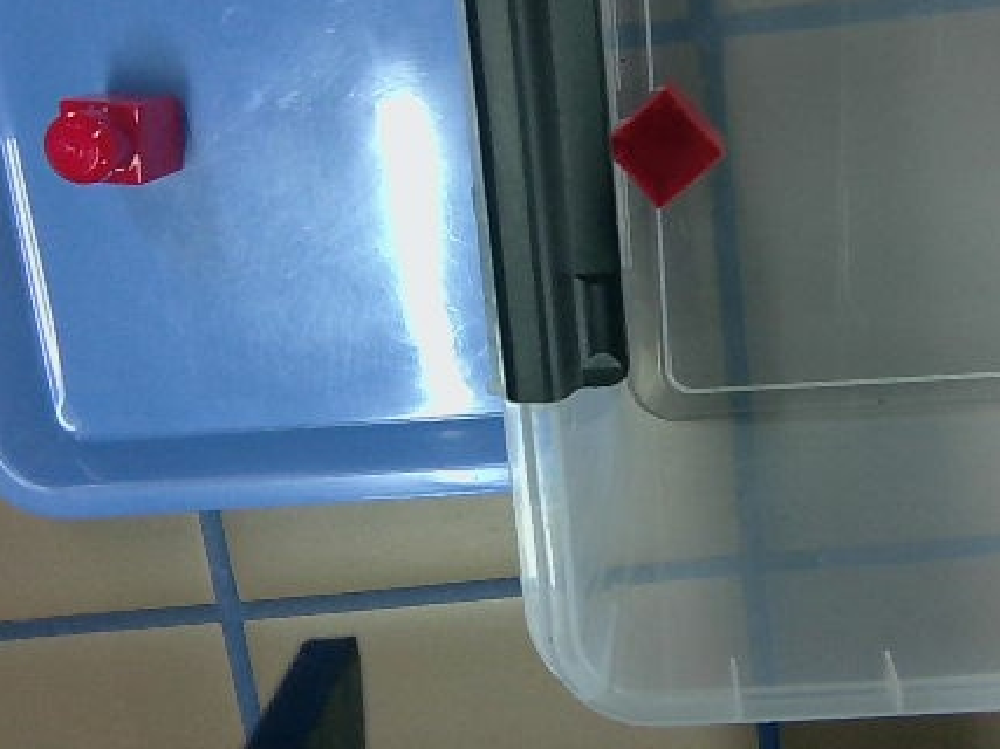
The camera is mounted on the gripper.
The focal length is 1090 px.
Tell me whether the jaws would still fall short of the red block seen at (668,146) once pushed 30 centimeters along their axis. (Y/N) N
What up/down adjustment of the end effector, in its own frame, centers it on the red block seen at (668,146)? up: 7.4 centimeters
